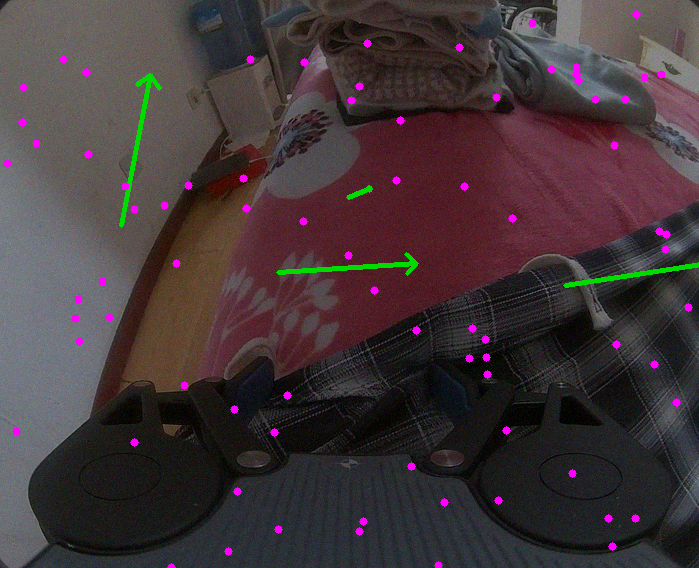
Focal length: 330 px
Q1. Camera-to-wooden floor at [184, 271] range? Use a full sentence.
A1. The camera's distance to the wooden floor at [184, 271] comes out to 92.8 cm.

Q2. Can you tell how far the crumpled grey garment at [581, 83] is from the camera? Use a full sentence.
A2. The crumpled grey garment at [581, 83] is at a depth of 30.3 cm.

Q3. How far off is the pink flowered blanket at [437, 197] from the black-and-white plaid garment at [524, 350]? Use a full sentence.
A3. A string stretched from the black-and-white plaid garment at [524, 350] to the pink flowered blanket at [437, 197] would measure 13.8 cm.

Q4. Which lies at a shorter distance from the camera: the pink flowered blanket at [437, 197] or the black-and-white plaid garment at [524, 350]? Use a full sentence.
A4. In the comparison between the pink flowered blanket at [437, 197] and the black-and-white plaid garment at [524, 350], the closer to the camera is the black-and-white plaid garment.

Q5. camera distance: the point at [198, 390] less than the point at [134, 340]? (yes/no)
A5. Yes.

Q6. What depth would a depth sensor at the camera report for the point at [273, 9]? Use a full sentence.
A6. In camera coordinates, the point at [273, 9] has a depth of 107.5 cm.

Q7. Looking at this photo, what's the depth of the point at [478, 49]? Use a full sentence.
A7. From the lens, the point at [478, 49] is about 24.0 cm away.

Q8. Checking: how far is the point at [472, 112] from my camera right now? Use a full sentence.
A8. Looking through the camera, the point at [472, 112] is about 31.1 cm away.

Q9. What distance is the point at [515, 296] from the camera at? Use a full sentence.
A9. The point at [515, 296] appears at a camera distance of 14.3 cm.

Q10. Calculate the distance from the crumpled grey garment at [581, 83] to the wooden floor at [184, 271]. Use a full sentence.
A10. From the crumpled grey garment at [581, 83] to the wooden floor at [184, 271] it is 107.7 cm.

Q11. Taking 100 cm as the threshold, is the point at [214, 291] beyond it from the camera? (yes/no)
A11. No.

